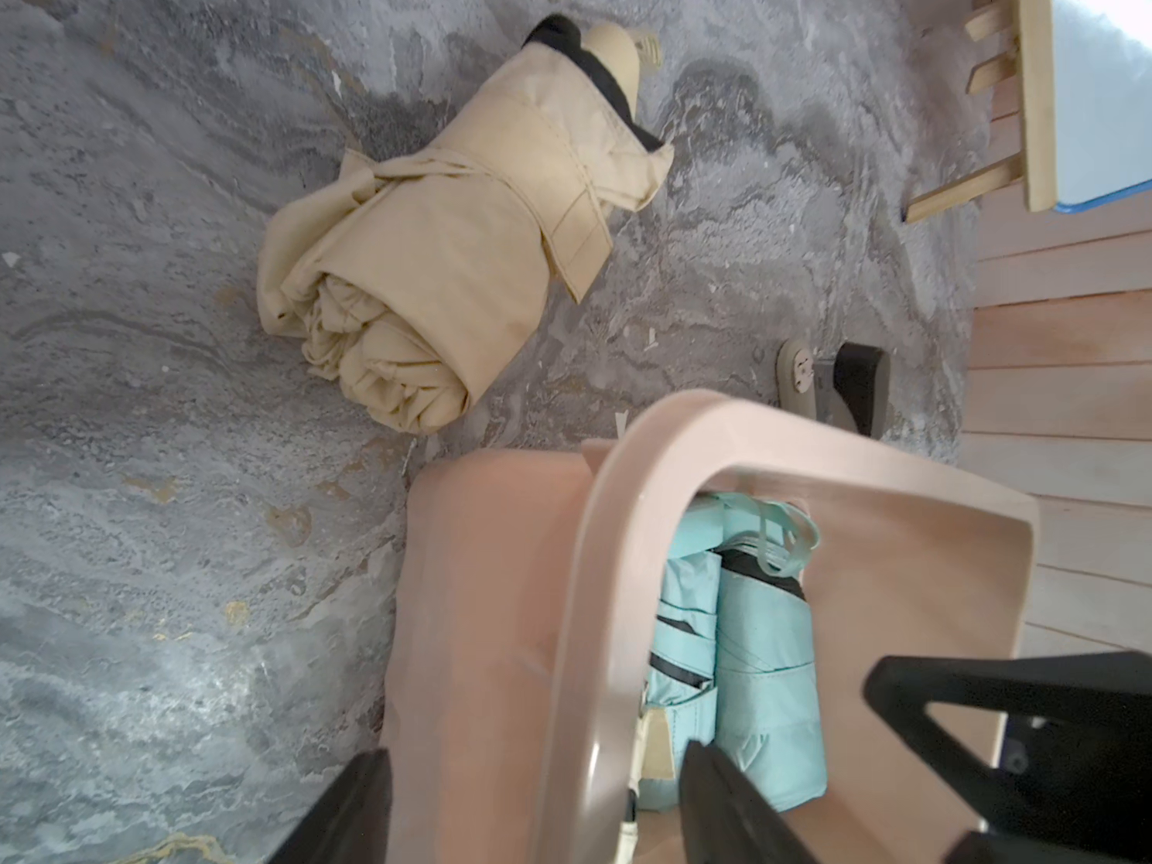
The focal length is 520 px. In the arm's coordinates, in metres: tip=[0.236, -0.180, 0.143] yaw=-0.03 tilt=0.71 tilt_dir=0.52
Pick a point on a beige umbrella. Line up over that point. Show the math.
Beige umbrella: at (408, 264)
Where the gripper would land: (537, 768)
Offset right in the picture: about 0.008 m, ignoring height (the point only appears left of the landing spot because of the viewpoint)
Offset up in the picture: about 0.099 m
Picture right, in the arm's axes = (cos(yaw), sin(yaw)) = (cos(-0.03), sin(-0.03)) = (1.000, -0.030)
Picture up, in the arm's axes = (-sin(yaw), cos(yaw)) = (0.030, 1.000)
Move = offset right * picture right + offset up * picture up = 0.008 * (1.000, -0.030) + 0.099 * (0.030, 1.000) = (0.011, 0.099) m
Goal = tip + move = (0.236, -0.180) + (0.011, 0.099) = (0.247, -0.081) m
Length of the move = sqrt(0.011^2 + 0.099^2) = 0.100 m
Already lined up (within 0.02 m)? 0.100 >= 0.02, so no
